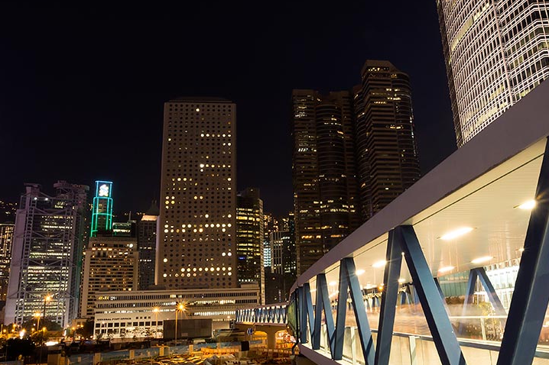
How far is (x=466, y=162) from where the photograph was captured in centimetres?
462

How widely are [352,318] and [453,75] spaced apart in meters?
70.5

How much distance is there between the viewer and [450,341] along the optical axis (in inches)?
211

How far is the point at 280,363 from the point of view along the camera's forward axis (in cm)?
4826

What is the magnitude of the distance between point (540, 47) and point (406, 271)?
56.3 meters

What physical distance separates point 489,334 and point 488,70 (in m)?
72.7

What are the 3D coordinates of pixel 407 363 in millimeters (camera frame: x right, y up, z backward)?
(1971, -2694, -7016)

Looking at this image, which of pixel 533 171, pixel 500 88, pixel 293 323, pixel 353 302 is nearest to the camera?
pixel 533 171

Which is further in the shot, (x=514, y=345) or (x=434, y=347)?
(x=434, y=347)

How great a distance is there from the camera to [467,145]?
456cm

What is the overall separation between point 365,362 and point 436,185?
15.7ft

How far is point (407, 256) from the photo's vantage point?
246 inches

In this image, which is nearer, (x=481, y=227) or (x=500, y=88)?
(x=481, y=227)

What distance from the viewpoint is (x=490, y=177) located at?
4.53m

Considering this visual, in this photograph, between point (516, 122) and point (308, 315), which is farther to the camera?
point (308, 315)

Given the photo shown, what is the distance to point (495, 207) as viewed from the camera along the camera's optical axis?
19.3ft

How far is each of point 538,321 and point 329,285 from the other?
16242 millimetres

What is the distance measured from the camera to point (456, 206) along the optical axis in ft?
18.8

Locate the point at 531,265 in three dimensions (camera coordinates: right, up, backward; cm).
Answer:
(192, -62, -352)

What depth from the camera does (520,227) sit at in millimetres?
7276

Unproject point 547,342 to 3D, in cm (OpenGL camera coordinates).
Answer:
(303, -177, -523)

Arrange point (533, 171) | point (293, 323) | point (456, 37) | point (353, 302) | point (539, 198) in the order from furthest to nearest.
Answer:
point (456, 37)
point (293, 323)
point (353, 302)
point (533, 171)
point (539, 198)

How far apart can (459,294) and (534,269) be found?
15311mm
